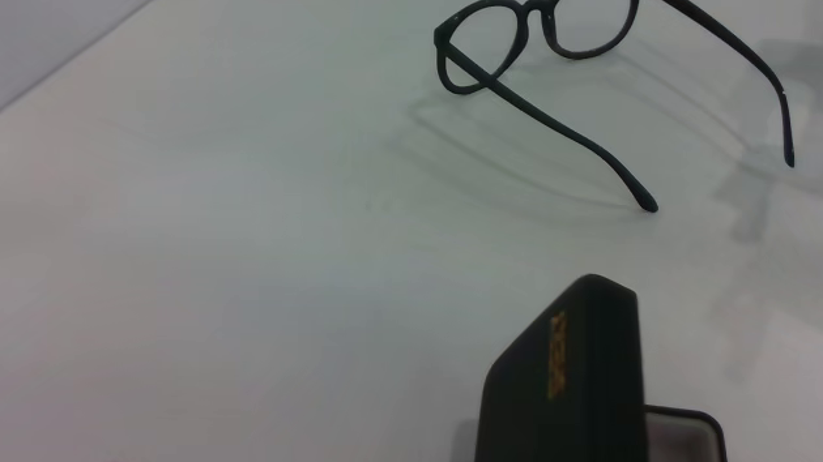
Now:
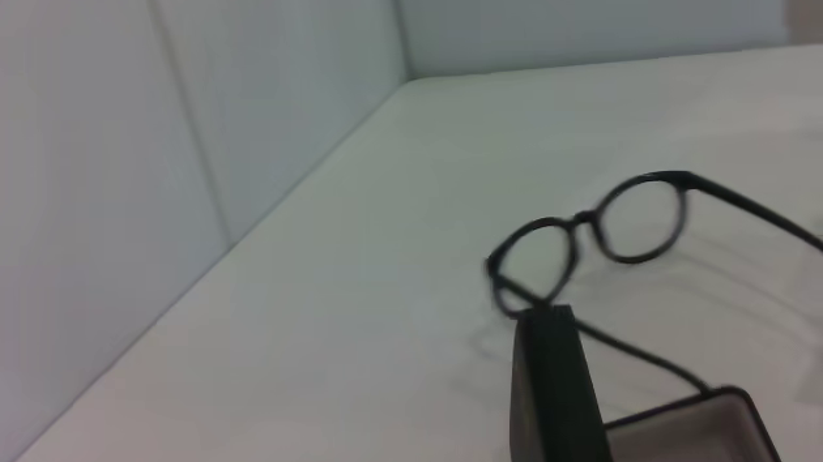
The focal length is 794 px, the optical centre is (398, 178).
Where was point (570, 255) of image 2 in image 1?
[516, 40]
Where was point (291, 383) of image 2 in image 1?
[227, 126]
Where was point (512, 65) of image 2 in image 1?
out of view
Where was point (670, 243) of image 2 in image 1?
[614, 43]
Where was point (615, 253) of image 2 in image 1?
[560, 46]
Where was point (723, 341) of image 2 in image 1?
[648, 137]
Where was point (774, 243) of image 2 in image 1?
[713, 55]
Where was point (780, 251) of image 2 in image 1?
[717, 63]
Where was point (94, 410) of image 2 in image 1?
[20, 126]
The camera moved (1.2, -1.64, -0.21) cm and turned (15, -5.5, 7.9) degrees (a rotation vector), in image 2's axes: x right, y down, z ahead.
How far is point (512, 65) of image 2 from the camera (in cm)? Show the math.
Same point in image 1: out of view, so can't triangulate
Depth ≈ 88.9 cm
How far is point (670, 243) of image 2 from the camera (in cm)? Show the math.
Same point in image 1: (614, 43)
Lens distortion: small
Without the rotation = (614, 43) rotated by (-15, 5.5, -7.9) degrees = (688, 217)
Parallax in y = 217 − 243 = -26 px
Pixels from centre = 217 − 178 = 39 px
Depth = (focal length × move down − pixels from centre × move ahead) / parallax = (794 × (-1.64) − 39 × (-0.21)) / (-26) = (-1302.16 − (-8.19)) / (-26) = -1293.97 / (-26) = 49.8 cm
